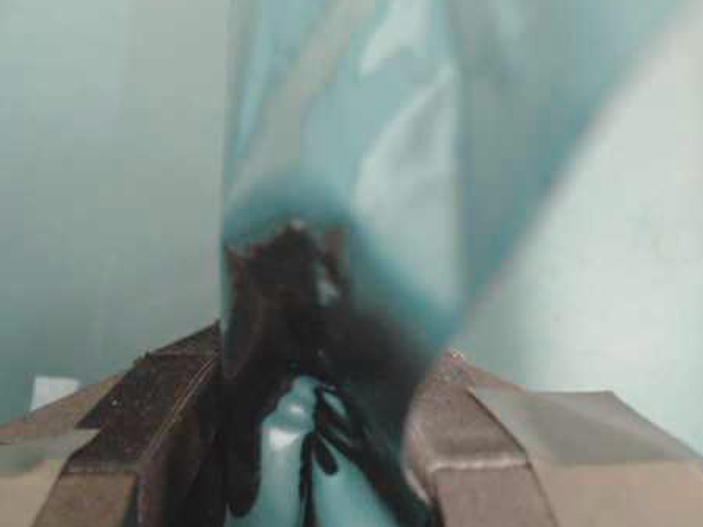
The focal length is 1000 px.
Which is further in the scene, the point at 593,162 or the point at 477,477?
the point at 593,162

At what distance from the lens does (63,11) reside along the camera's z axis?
6.95 inches

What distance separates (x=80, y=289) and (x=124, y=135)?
0.095 feet

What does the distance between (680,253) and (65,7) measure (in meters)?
0.11

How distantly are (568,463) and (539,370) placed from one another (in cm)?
8.7

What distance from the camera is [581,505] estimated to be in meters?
0.07

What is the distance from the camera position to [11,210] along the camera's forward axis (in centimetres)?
15.6

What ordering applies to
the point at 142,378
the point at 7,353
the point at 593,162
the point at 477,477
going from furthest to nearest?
the point at 593,162 > the point at 7,353 > the point at 142,378 > the point at 477,477

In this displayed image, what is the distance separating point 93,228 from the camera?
0.16 m

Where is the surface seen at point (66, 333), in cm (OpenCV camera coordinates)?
(-4.2, 1.0, 14.7)

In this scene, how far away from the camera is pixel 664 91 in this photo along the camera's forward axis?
0.18 m

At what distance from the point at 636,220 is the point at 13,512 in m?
0.12

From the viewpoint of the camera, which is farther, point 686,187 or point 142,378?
point 686,187

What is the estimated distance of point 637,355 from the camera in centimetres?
15.6

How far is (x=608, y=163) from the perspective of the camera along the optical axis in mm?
183

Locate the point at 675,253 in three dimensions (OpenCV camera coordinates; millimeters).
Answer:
(53, -2, 166)

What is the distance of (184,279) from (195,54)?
0.04 m

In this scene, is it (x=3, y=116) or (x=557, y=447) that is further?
(x=3, y=116)

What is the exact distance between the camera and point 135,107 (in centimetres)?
16.8

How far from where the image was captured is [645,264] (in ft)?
0.54

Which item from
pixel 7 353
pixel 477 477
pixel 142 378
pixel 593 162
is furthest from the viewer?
pixel 593 162

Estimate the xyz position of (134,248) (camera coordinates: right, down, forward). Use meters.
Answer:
(-0.034, -0.002, 0.155)
